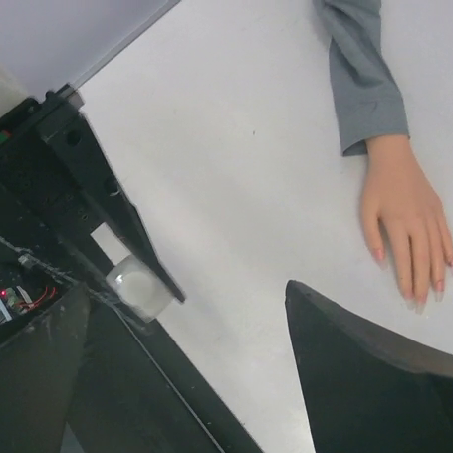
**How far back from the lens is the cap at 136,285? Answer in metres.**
0.21 metres.

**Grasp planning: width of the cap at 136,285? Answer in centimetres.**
2 centimetres.

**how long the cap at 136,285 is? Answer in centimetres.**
4 centimetres.

